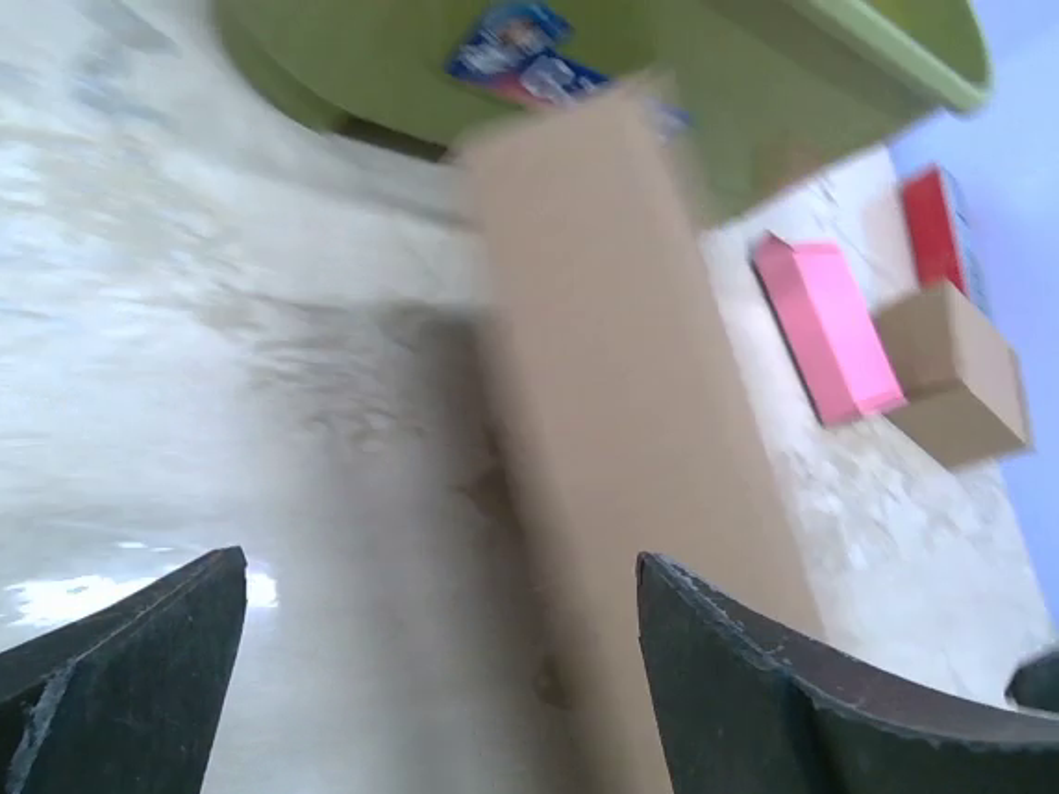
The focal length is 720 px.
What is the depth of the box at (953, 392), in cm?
58.7
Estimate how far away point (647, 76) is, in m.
0.292
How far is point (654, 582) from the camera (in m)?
0.135
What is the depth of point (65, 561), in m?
0.211
